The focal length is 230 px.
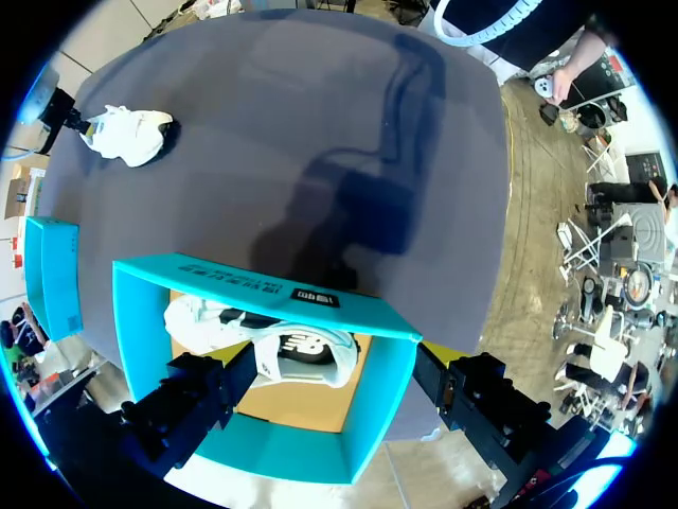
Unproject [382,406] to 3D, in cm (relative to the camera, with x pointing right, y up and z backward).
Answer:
(5.7, -18.3, -23.2)

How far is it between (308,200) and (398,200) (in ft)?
0.456

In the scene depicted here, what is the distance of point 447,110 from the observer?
32.7 centimetres

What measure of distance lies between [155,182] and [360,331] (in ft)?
1.399

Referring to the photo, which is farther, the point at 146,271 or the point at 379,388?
the point at 379,388

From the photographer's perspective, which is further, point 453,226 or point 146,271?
point 453,226

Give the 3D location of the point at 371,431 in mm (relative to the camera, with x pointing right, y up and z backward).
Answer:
(46, -233, -237)

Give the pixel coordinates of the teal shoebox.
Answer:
(266,292)

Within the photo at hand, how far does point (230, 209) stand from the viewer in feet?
1.029

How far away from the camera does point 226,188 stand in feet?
1.017

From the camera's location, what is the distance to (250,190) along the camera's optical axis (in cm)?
31.4

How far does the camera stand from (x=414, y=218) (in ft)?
1.108

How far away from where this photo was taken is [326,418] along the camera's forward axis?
346 millimetres

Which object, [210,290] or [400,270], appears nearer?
[210,290]

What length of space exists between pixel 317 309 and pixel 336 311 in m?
0.021

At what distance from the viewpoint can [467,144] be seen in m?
0.336

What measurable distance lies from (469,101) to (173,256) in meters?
0.640

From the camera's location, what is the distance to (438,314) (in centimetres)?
35.4
